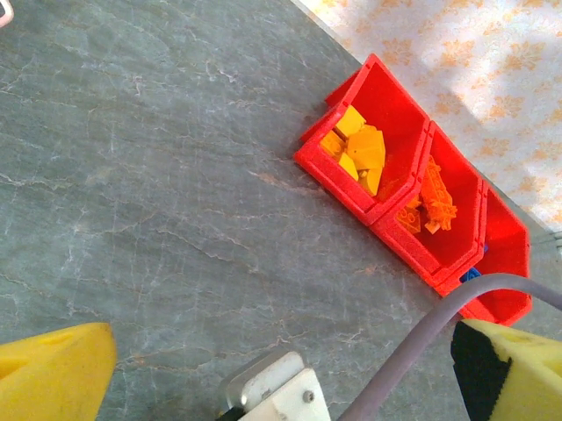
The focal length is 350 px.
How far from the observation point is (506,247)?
0.521 metres

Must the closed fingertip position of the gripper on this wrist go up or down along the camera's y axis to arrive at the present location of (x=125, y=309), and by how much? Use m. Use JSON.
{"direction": "down", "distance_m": 0.038}

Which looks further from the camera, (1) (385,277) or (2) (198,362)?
(1) (385,277)

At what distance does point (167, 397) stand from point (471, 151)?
0.695 meters

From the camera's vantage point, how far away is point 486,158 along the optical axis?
69.5 cm

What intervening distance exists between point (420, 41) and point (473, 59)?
9.1 centimetres

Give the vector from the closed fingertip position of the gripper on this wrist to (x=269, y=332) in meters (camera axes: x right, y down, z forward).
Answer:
(-0.008, 0.076, 0.219)

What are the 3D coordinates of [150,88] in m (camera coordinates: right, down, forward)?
(-0.121, -0.118, 0.329)

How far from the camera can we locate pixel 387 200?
0.384 metres

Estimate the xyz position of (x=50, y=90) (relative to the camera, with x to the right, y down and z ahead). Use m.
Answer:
(-0.183, -0.098, 0.276)

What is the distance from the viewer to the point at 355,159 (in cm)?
41.0

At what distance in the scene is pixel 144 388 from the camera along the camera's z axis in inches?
9.62

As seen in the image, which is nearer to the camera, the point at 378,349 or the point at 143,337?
the point at 143,337

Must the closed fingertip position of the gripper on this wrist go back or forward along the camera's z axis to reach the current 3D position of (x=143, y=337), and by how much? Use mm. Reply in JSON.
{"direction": "forward", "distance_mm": 161}

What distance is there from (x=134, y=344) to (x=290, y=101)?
1.062 feet

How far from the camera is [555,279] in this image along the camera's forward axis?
0.717 metres

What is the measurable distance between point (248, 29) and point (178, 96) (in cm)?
16.3

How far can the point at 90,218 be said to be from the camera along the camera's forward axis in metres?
0.262

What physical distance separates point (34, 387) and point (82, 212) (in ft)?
0.715

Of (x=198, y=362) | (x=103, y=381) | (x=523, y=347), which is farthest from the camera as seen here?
(x=198, y=362)

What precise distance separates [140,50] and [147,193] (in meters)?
0.152

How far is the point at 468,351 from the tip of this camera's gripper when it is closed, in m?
0.047

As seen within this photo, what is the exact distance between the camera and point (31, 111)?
0.263 m

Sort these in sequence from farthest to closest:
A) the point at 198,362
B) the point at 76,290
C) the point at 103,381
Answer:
1. the point at 198,362
2. the point at 76,290
3. the point at 103,381

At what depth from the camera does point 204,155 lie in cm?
33.7

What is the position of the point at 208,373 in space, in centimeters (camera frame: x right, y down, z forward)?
(-5.4, 12.8, 27.2)

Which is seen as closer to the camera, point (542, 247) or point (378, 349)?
point (378, 349)
